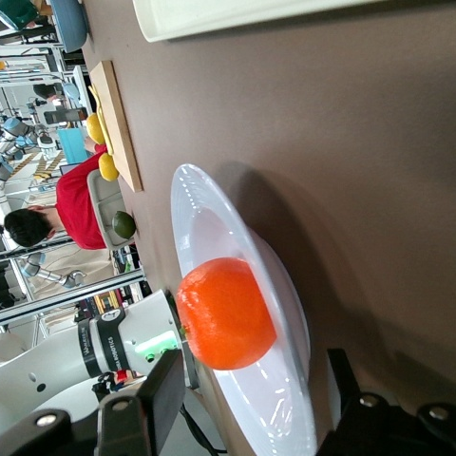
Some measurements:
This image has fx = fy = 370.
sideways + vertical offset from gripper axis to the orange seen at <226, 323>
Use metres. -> Left by 0.016 m, then up by 0.007 m.
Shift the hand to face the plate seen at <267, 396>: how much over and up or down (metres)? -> Right by 0.004 m, then down by 0.072 m.
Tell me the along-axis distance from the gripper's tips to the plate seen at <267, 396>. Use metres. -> 0.092 m.
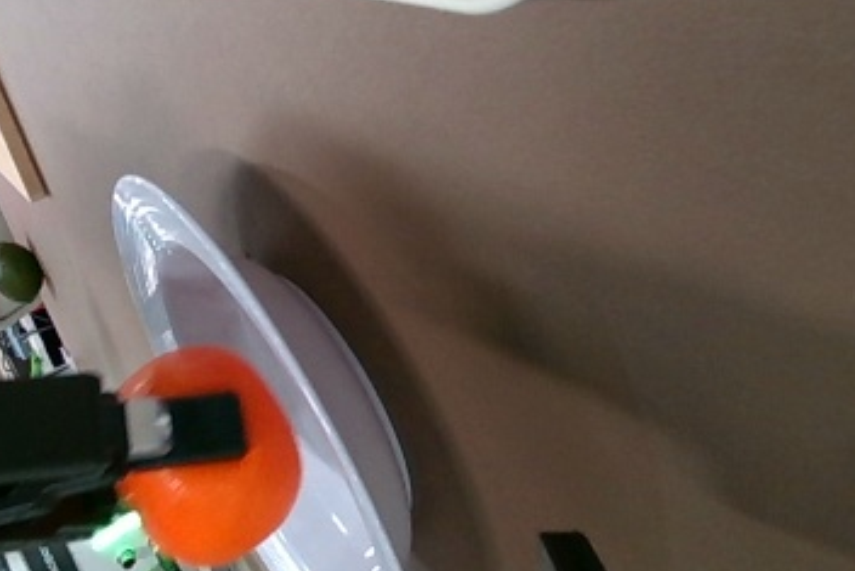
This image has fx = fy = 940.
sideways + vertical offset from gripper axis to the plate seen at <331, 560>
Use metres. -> Right by 0.016 m, then down by 0.109 m.
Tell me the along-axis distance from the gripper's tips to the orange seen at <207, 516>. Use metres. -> 0.121 m.
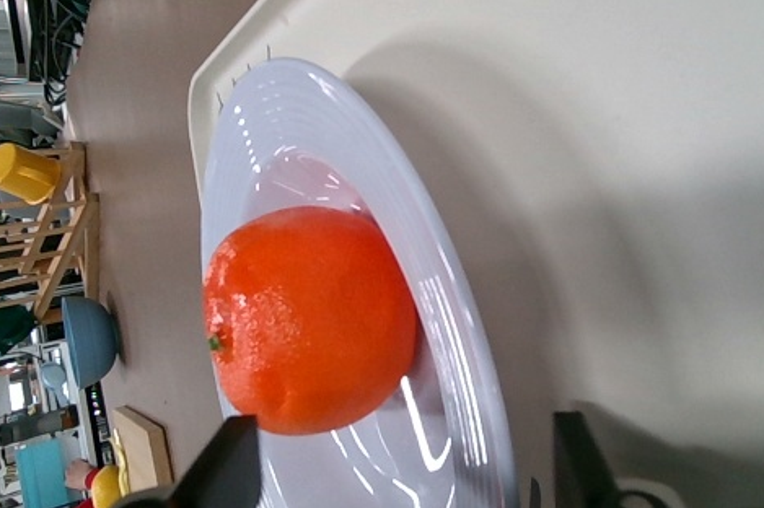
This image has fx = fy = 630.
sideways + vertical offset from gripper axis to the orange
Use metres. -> Left by 0.028 m, then up by 0.031 m.
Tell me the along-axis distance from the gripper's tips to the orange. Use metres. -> 0.016 m.
